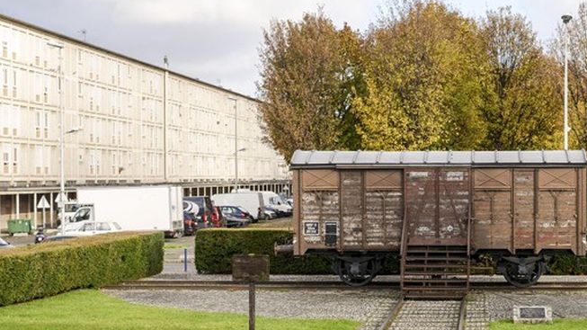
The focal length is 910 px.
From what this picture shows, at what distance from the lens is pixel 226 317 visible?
2247 cm

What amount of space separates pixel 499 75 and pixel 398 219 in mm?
27299

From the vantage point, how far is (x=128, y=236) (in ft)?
108

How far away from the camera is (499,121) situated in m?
52.4

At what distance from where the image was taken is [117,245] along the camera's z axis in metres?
30.8

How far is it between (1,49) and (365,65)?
29769 millimetres

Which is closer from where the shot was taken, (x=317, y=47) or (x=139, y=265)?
(x=139, y=265)

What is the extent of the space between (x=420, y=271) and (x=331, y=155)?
184 inches

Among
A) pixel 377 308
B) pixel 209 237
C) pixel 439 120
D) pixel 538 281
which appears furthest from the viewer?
pixel 439 120

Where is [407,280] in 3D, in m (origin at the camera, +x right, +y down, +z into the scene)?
(3.33, 3.35, 26.38)

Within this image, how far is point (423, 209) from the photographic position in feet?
89.8

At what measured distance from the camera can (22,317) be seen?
22191 mm

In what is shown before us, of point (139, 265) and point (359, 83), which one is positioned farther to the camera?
point (359, 83)

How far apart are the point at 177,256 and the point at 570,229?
21705mm

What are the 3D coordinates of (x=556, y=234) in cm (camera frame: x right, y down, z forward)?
(792, 209, 2685)

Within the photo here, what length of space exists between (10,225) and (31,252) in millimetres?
38312

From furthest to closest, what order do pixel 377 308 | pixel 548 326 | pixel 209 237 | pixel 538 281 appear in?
1. pixel 209 237
2. pixel 538 281
3. pixel 377 308
4. pixel 548 326

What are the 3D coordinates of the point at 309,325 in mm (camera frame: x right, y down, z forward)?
(378, 3638, 20797)

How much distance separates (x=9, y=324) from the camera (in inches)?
822

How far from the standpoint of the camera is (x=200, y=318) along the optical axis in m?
22.3

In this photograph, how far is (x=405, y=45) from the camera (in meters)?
51.2

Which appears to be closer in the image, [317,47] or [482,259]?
[482,259]

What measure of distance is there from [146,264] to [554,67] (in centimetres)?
2892
